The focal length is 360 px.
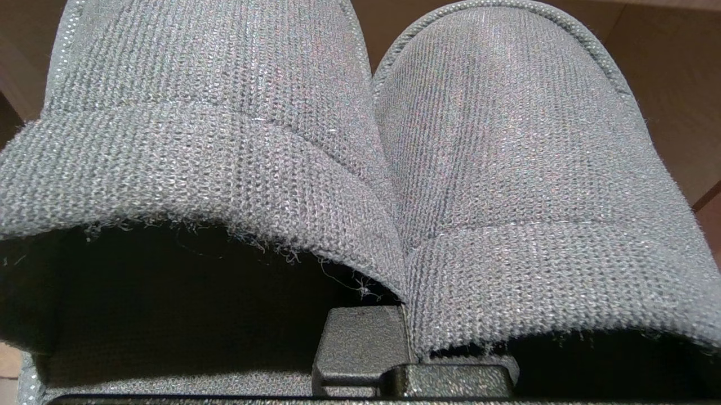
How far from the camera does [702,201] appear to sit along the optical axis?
2.036ft

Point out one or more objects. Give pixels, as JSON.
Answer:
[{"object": "slippers", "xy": [361, 168]}]
